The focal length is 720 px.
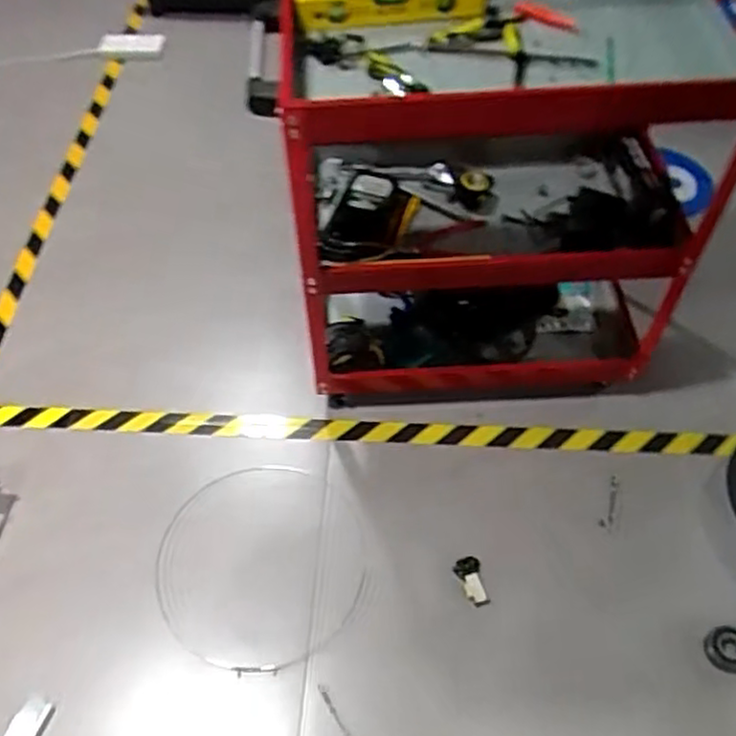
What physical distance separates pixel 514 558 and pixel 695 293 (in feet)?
2.807

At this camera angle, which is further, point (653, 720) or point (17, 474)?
point (17, 474)

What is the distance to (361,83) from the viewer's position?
3.495 ft

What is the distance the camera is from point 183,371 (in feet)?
5.830

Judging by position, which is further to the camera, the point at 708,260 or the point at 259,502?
the point at 708,260

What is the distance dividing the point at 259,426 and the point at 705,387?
901mm

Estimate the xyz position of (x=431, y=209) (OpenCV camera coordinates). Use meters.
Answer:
(0.113, -0.283, 1.298)

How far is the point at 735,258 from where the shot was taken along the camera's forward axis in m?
1.712

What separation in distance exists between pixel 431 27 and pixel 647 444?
843 mm

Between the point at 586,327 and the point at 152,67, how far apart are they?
1.500m

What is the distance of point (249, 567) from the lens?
4.290 ft

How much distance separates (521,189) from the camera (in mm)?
1314

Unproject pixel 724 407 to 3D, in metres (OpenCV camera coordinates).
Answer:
(0.698, 0.077, 1.405)

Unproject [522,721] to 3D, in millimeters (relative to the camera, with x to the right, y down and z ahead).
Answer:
(245, 562, 1129)

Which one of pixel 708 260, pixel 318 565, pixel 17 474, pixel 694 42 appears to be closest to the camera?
pixel 694 42

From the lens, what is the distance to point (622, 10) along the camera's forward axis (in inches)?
42.23

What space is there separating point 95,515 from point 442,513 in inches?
26.29

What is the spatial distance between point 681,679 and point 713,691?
0.050 m

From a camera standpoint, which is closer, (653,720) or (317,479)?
(653,720)

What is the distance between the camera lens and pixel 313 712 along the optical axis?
1.157m

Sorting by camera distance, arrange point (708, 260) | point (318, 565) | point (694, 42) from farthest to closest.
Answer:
point (708, 260)
point (318, 565)
point (694, 42)

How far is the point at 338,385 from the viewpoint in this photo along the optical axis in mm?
1407

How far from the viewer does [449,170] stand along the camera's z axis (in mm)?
1378
